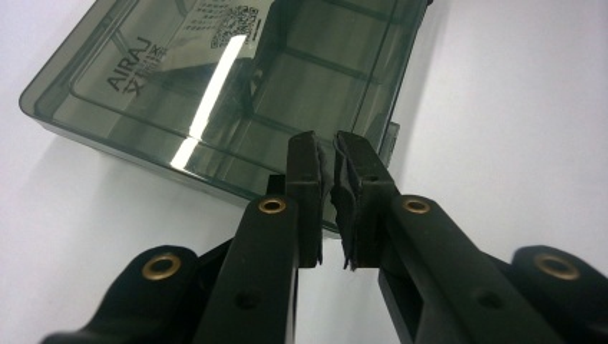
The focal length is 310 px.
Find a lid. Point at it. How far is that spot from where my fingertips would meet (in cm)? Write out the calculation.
Where the fingertips would meet: at (317, 158), depth: about 10.8 cm
Lid: at (182, 82), depth: about 17.2 cm
Ahead = object depth - fingertip depth = 17.2 - 10.8 = 6.4 cm
Right of the fingertips: about -7.2 cm
Down from the fingertips: about -4.5 cm
Straight-line distance = sqrt(ahead^2 + right^2 + down^2) = sqrt(6.4^2 + (-7.2)^2 + (-4.5)^2) = 10.6 cm
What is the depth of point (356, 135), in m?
0.109
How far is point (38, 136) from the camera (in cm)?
15.8
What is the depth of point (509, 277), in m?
0.063
